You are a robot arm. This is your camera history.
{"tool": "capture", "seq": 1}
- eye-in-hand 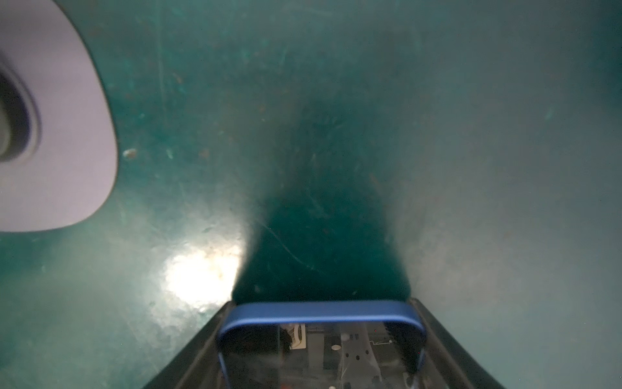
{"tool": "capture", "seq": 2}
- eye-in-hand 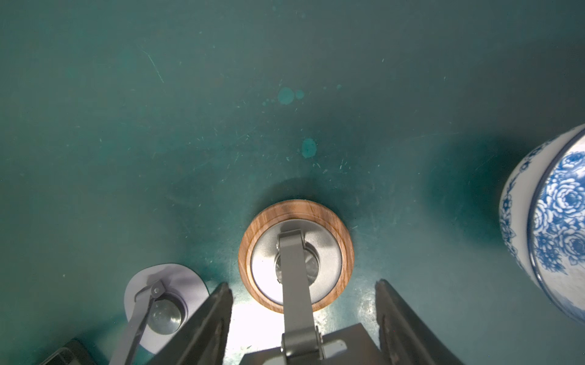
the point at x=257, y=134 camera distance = 6.9 in
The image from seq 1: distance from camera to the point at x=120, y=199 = 3.3 in
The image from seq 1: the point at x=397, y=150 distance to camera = 3.1 in
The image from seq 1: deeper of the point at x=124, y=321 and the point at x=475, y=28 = the point at x=124, y=321
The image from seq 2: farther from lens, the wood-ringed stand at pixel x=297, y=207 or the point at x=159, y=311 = the point at x=159, y=311
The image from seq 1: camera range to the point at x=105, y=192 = 3.2 in
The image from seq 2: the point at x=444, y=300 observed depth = 6.9 in
